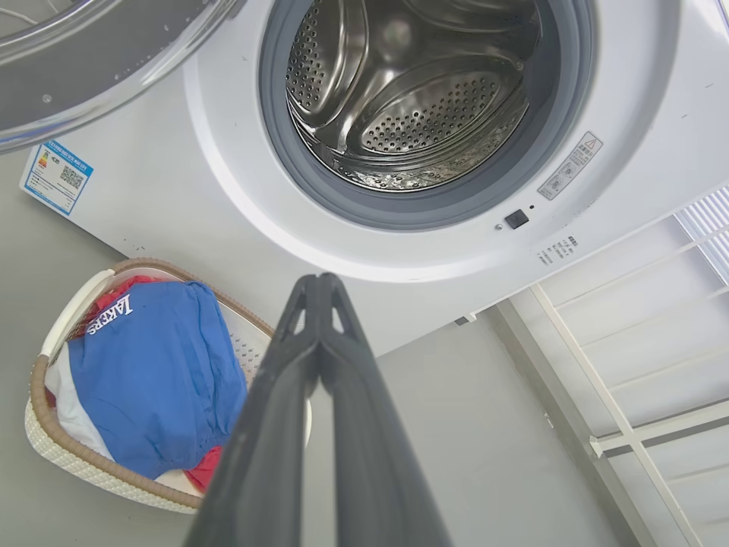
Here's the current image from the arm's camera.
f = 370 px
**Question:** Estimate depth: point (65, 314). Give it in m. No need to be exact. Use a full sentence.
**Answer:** The distance between the lens and point (65, 314) is 0.32m.

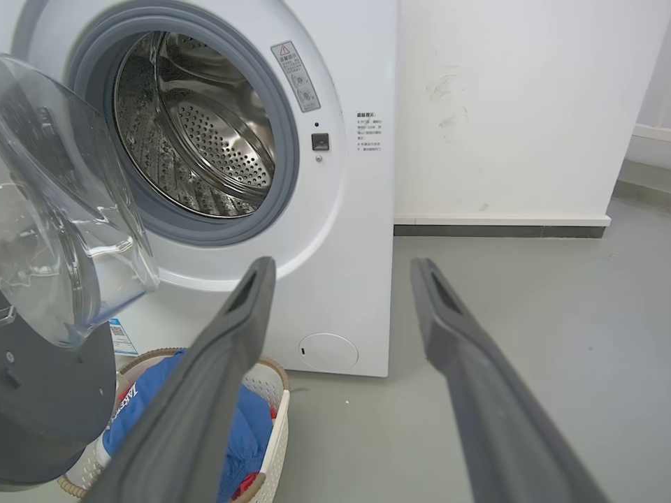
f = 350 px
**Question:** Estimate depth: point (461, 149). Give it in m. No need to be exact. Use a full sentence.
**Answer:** The distance between the lens and point (461, 149) is 1.00m.

